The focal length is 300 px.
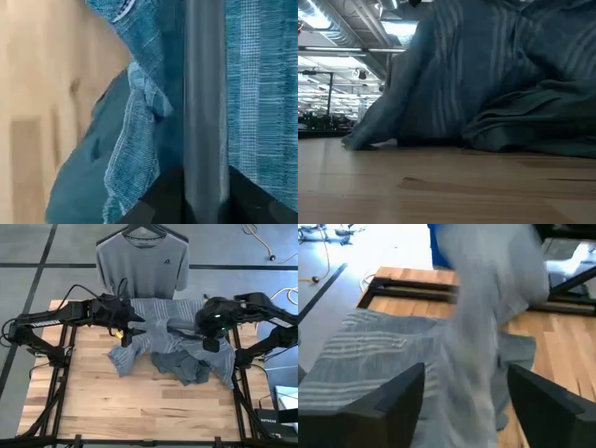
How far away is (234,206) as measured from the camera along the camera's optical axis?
7.5 cm

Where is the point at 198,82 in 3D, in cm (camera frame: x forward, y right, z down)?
(8.1, 1.4, -0.8)

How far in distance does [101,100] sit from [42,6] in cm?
19.3

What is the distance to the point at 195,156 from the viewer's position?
0.077m

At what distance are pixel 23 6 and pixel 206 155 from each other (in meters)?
0.504

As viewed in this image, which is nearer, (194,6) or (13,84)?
(194,6)

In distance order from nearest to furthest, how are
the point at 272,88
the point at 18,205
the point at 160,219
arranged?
the point at 160,219, the point at 272,88, the point at 18,205

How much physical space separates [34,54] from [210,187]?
1.507ft

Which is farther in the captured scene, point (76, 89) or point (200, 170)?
point (76, 89)

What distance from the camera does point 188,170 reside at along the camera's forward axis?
3.07 inches

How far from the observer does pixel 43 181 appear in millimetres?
434

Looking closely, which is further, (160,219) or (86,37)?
(86,37)

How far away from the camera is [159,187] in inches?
3.18

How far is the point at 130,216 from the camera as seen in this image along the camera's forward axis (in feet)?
0.216

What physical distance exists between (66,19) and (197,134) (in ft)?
1.526

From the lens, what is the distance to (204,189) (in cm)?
7.5

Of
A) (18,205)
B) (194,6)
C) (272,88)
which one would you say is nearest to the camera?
(194,6)

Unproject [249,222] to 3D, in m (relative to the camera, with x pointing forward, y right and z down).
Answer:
(0.065, 0.023, 0.025)

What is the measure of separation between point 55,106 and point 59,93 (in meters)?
0.022

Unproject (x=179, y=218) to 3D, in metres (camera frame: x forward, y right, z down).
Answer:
(0.067, 0.007, 0.025)

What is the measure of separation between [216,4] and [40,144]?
41.1 centimetres

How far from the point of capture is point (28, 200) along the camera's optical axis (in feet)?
1.401

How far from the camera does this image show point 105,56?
18.87 inches
